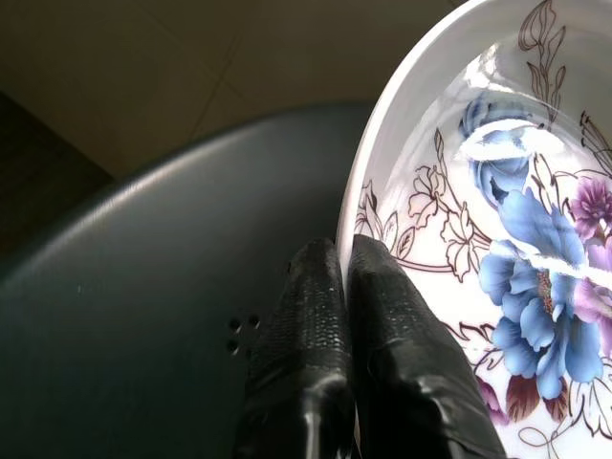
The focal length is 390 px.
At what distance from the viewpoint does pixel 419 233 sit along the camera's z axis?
0.12 metres

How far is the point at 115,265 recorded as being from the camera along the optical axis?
0.13 meters

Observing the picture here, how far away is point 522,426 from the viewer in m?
0.13

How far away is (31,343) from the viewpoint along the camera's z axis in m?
0.11

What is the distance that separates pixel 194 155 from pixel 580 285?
15.1 centimetres

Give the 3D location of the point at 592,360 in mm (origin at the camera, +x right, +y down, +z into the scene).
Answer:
(103, 49, 140)

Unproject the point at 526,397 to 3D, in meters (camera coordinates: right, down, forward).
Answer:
(0.075, 0.058, 0.131)

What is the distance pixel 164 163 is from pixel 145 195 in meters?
0.01

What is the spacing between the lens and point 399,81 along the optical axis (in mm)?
92

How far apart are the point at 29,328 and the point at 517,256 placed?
15.8 centimetres

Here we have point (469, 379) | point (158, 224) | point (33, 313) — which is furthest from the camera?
point (158, 224)

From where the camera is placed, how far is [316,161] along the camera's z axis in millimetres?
170

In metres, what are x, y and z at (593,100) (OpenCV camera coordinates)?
(0.111, -0.048, 0.150)

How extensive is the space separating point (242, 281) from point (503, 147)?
0.11 m

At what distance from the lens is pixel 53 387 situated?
112 mm

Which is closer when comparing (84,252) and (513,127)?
(84,252)

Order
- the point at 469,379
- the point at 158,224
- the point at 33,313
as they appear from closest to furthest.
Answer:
the point at 469,379 → the point at 33,313 → the point at 158,224

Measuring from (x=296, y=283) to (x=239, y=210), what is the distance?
3.38 inches

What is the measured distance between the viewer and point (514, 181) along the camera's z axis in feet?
0.46

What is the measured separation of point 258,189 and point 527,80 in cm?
10.9

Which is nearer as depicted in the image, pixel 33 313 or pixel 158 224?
pixel 33 313

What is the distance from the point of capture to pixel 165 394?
0.413 ft
